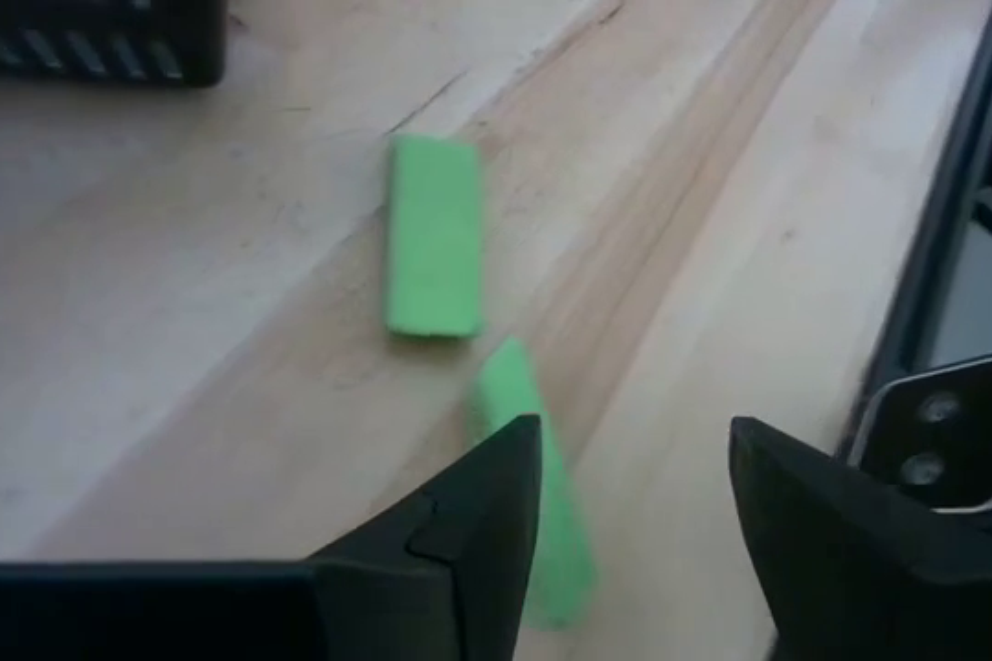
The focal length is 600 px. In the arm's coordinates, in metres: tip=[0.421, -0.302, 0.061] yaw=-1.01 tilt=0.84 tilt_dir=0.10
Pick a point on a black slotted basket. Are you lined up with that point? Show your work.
Black slotted basket: pixel (138, 43)
Going straight down, the gripper lands at: (556, 469)
Error right in the picture ≈ -0.099 m
Error up in the picture ≈ 0.076 m
Picture right, in the arm's axes = (cos(yaw), sin(yaw)) = (cos(-1.01), sin(-1.01)) = (0.532, -0.847)
Picture up, in the arm's axes = (-sin(yaw), cos(yaw)) = (0.847, 0.532)
Move = error right × picture right + error up × picture up = -0.099 × (0.532, -0.847) + 0.076 × (0.847, 0.532) = (0.012, 0.124) m
Target = tip + move = (0.421, -0.302) + (0.012, 0.124) = (0.433, -0.178) m
Length of the move = √(0.012² + 0.124²) = 0.125 m
Lined up (within 0.02 m)? 0.125 ≥ 0.02, so no
